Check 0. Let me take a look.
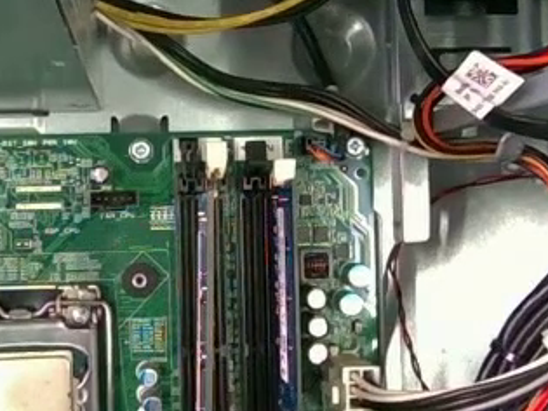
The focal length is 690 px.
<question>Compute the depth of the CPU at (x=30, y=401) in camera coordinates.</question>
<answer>0.213 m</answer>
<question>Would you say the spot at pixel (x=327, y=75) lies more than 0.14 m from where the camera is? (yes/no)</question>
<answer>yes</answer>
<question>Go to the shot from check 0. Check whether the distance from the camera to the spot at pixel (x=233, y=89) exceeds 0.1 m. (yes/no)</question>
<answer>yes</answer>
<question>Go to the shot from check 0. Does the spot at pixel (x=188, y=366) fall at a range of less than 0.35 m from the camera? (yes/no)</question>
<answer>yes</answer>
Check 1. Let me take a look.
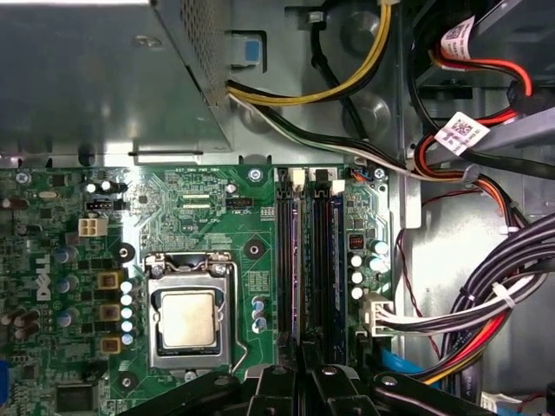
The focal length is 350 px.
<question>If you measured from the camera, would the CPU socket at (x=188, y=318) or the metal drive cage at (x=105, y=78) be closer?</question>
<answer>the metal drive cage</answer>
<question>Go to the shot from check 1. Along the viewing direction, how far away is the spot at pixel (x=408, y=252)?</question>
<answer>0.216 m</answer>
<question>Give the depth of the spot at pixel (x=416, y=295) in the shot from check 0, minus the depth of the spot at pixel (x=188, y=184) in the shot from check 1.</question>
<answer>0.061 m</answer>
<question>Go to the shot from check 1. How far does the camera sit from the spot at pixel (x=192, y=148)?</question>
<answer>0.196 m</answer>
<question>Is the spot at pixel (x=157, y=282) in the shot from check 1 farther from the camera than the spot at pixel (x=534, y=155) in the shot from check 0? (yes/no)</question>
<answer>no</answer>
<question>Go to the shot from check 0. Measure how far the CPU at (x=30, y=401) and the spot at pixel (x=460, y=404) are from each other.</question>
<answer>0.130 m</answer>
